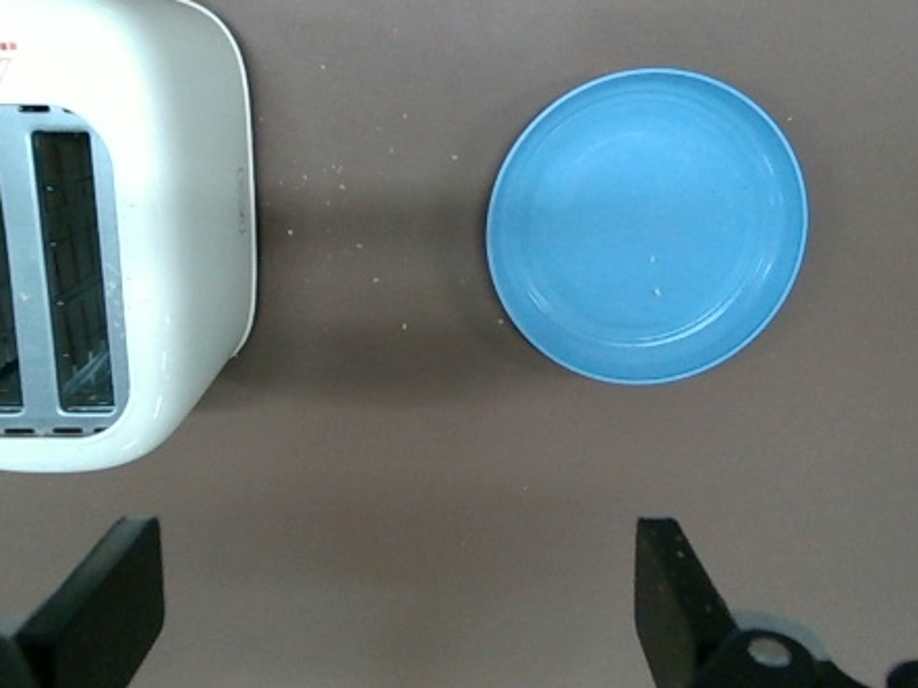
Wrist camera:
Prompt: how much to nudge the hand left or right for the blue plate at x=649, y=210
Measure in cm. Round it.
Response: Right 13 cm

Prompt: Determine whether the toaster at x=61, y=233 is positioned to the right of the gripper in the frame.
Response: No

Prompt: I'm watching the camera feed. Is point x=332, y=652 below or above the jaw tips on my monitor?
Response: Below

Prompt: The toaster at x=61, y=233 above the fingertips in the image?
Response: Yes

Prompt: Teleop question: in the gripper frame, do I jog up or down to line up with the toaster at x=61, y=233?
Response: Up

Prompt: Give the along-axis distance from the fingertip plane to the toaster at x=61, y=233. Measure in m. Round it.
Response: Approx. 0.20 m

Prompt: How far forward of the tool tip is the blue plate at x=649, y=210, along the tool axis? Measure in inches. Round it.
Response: Approx. 14 in

